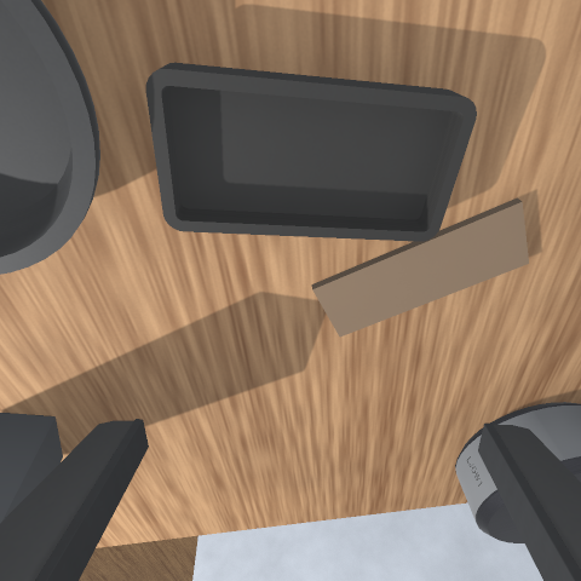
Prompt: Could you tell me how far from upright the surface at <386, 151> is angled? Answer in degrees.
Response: around 90 degrees

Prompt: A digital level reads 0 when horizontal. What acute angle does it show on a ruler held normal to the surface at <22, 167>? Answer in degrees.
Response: around 90 degrees

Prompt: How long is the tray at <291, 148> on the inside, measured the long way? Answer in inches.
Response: around 3 inches

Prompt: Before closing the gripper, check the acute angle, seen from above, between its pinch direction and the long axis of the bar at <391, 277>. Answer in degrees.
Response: around 24 degrees

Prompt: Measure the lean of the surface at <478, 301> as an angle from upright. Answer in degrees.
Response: around 90 degrees

